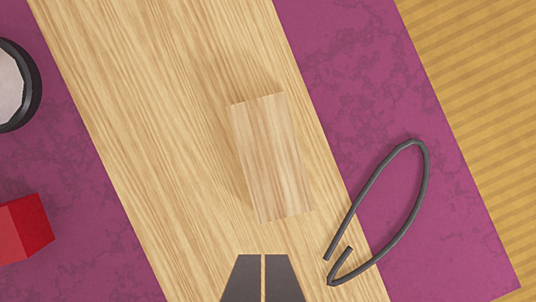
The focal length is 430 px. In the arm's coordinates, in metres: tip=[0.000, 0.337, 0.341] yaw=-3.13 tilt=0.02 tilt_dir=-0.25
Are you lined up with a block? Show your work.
Block: pixel (270, 157)
Spot straight below the gripper: (268, 150)
Offset right in the picture: about 0.002 m
Offset up in the picture: about -0.006 m
Picture right, in the arm's axes = (cos(yaw), sin(yaw)) = (cos(-3.13), sin(-3.13)) = (-1.000, -0.012)
Picture up, in the arm's axes = (-sin(yaw), cos(yaw)) = (0.012, -1.000)
Move = offset right * picture right + offset up * picture up = 0.002 * (-1.000, -0.012) + (-0.006) * (0.012, -1.000) = (-0.002, 0.006) m
Goal = tip + move = (0.000, 0.337) + (-0.002, 0.006) = (-0.002, 0.343) m
Length of the move = sqrt((-0.002)^2 + 0.006^2) = 0.006 m
Lined up (within 0.02 m)? 0.006 < 0.02, so yes
